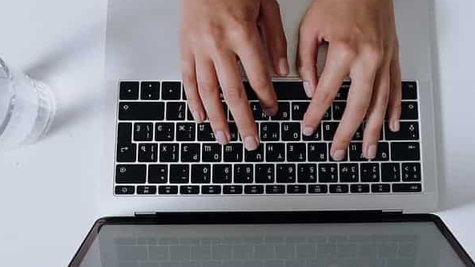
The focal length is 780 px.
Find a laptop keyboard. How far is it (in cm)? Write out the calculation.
Location: (261, 169)
Edge pixels: (117, 143), (417, 155)
Size in pixels = sqrt((417 - 117)^2 + (155 - 143)^2) = 300 px
True size ≈ 26.2 cm
Depth = focal length * true size / size in pixels = 780 * 26.2 / 300 = 68.1 cm
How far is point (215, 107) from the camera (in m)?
0.67
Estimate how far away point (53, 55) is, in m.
0.71
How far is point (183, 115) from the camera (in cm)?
68.6
